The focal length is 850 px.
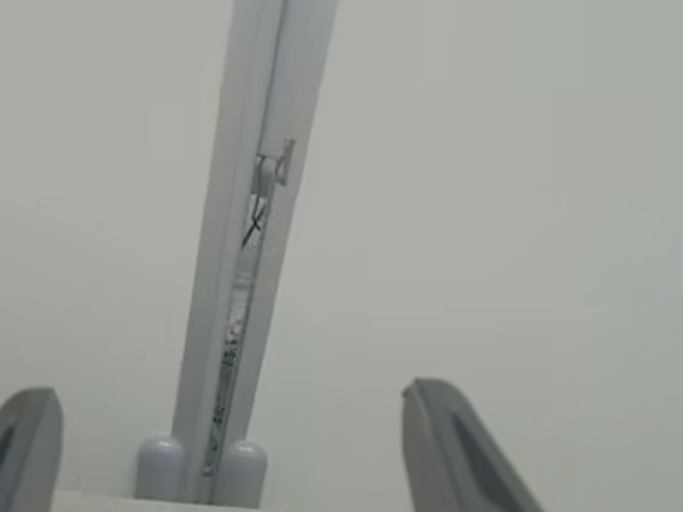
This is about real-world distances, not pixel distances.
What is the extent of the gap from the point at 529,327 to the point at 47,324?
0.39 m

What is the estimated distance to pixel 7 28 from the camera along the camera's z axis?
57.6cm

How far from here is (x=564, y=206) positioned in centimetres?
69.1

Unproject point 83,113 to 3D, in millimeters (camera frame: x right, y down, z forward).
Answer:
(-186, -103, 602)

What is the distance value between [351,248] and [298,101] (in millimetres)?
120

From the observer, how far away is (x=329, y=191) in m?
0.65

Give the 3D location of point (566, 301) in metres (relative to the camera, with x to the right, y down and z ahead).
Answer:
(0.178, 0.039, 0.718)

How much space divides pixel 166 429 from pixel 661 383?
16.63 inches

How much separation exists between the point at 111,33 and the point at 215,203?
14.1cm

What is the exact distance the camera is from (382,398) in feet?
2.36

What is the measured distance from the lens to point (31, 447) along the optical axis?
90mm

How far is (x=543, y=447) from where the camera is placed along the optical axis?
0.76 meters

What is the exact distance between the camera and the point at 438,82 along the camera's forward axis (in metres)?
0.64

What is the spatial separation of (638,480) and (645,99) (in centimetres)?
34.0

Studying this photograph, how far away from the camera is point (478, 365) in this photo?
0.72 metres

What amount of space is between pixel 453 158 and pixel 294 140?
0.12m

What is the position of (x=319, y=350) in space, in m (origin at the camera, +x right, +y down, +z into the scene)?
(-0.020, 0.078, 0.696)

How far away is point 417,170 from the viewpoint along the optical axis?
661 mm
